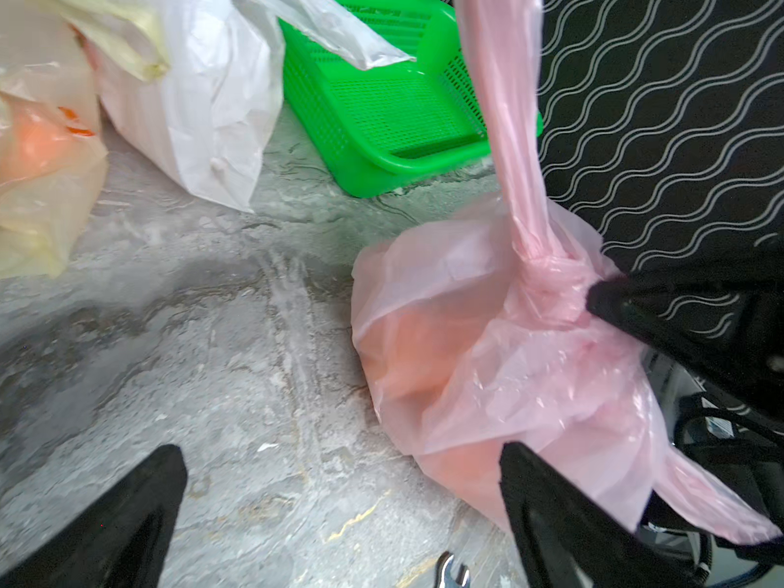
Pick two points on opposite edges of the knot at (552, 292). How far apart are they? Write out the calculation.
Actual span ~ 3.9 cm
Opposite edges: (542, 327), (563, 256)
Apparent span = sqrt((563 - 542)**2 + (327 - 256)**2) = 74 px
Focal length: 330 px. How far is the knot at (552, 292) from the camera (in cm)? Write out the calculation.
Depth = focal length * actual span / apparent span = 330 * 3.9 / 74 = 17.4 cm
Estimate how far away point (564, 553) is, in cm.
7.8
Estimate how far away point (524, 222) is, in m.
0.163
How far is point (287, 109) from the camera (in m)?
0.427
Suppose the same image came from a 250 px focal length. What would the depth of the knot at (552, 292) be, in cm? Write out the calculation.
Depth = focal length * actual span / apparent span = 250 * 3.9 / 74 = 13.2 cm
